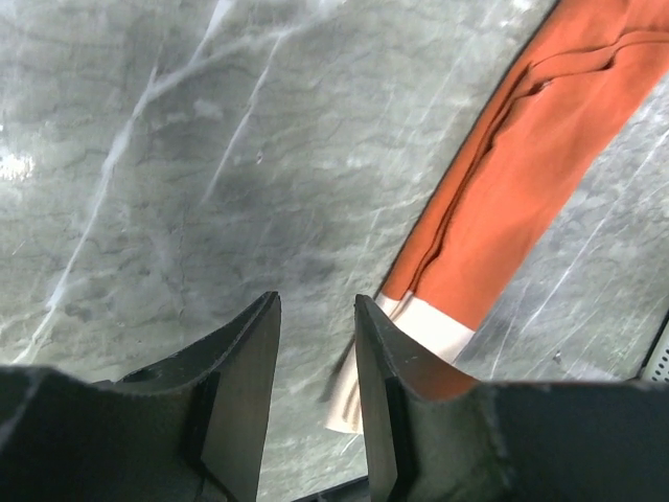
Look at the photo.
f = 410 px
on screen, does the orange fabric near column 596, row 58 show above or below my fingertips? above
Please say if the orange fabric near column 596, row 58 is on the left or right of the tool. right
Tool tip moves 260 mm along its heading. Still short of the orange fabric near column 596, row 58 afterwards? nope
